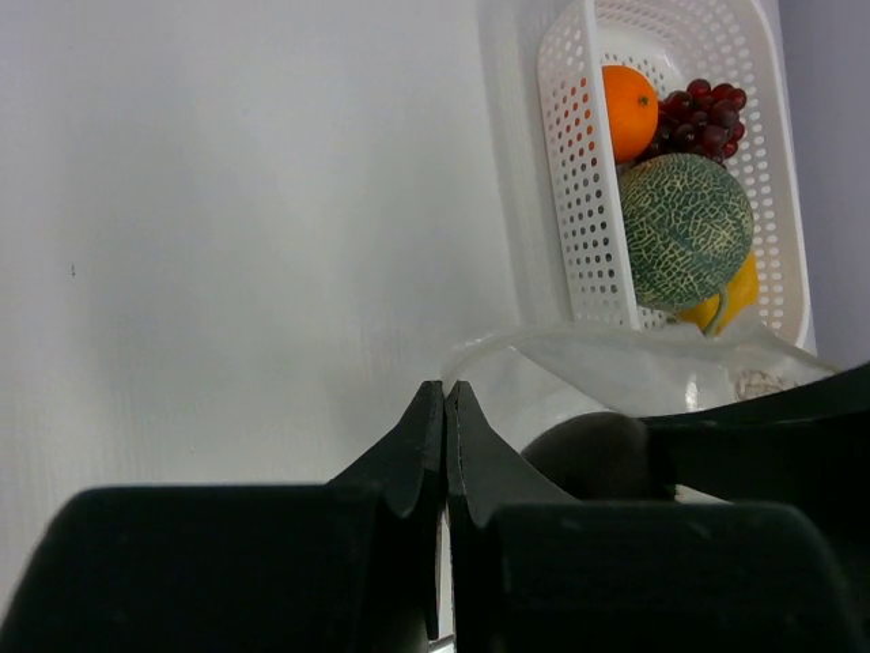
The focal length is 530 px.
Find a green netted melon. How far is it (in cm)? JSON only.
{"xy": [687, 211], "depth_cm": 36.0}
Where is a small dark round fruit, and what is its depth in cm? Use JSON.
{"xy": [738, 95], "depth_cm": 44.5}
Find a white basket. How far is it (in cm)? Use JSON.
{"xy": [677, 41], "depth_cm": 50.9}
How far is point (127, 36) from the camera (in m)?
0.300
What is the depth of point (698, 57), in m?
0.513
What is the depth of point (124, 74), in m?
0.298
